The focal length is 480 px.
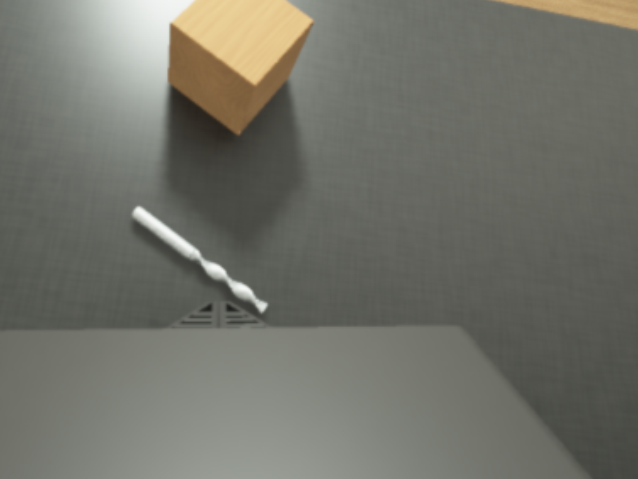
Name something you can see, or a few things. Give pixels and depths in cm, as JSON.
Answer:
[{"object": "cube", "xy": [236, 46], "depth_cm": 18.1}]

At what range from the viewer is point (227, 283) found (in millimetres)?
195

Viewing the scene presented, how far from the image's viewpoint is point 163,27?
0.719ft

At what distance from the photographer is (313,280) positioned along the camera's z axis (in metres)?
0.21

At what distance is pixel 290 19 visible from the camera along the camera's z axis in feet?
0.63

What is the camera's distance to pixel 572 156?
276mm

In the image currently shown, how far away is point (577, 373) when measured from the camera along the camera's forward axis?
243mm

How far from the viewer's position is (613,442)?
23.9 cm
